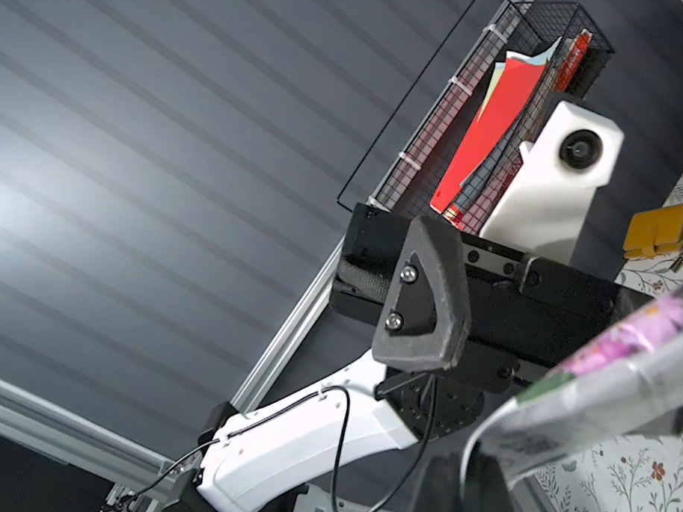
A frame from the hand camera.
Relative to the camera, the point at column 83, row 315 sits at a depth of 74.8 cm.
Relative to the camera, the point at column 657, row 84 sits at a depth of 70.7 cm.
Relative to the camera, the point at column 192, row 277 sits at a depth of 74.4 cm.
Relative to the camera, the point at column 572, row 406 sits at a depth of 8.6 cm.
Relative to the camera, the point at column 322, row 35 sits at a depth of 67.4 cm.
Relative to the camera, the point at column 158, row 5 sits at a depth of 66.0 cm.
